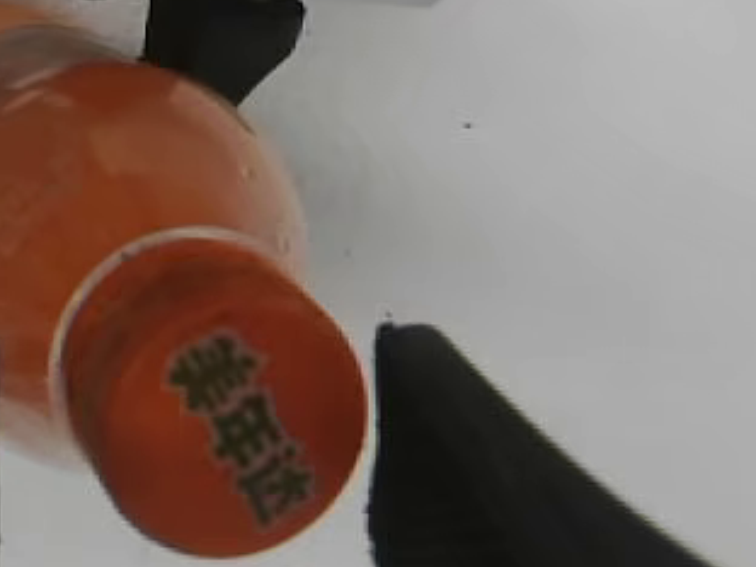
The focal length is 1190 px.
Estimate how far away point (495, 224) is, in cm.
38.8
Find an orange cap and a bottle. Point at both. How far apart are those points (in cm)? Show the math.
Orange cap: at (212, 381), depth ≈ 11.3 cm
Bottle: at (105, 224), depth ≈ 13.6 cm
Gap across the image ≈ 1.9 cm
Depth gap = 13.6 - 11.3 = 2.3 cm
Straight-line distance = √(gap across the image² + depth gap²) = √(1.9² + 2.3²) = 3.0 cm
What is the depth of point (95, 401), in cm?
11.4
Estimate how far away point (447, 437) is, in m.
0.095
